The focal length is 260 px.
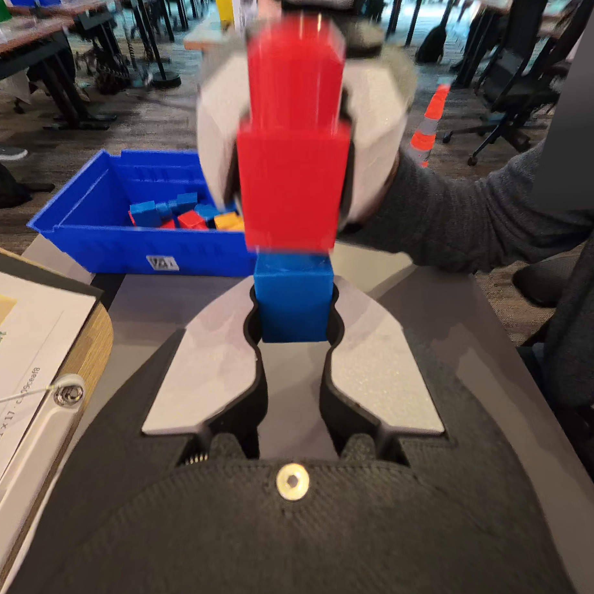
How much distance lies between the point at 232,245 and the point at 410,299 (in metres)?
0.28

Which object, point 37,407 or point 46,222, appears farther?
point 46,222

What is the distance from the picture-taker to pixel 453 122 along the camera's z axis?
2721 mm

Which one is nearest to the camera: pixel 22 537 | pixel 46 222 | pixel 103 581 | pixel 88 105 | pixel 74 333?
pixel 103 581

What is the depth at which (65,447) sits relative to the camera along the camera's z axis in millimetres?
138

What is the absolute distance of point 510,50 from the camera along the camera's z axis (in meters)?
1.89

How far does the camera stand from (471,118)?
2799mm

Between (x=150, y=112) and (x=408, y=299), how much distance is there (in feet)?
11.22

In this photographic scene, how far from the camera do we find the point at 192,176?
48.2cm

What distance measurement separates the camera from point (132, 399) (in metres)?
0.07

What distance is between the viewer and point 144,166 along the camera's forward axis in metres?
0.47

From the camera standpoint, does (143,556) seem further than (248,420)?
No

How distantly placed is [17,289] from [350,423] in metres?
0.20

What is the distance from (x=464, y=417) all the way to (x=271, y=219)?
0.251 ft

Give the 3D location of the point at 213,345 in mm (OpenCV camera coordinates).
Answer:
(-27, 16, 85)

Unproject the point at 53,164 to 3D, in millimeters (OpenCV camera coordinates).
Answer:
(-1905, -1027, 2033)

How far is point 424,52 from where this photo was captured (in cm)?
393.5

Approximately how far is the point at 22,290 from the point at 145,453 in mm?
163

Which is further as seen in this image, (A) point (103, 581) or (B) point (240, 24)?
(B) point (240, 24)

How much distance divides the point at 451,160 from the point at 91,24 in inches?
126.59

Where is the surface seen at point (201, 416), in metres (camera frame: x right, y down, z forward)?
(-0.024, 0.030, 0.064)

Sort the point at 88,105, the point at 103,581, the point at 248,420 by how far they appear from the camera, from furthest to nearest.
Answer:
the point at 88,105, the point at 248,420, the point at 103,581

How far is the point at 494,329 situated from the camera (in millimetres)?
370
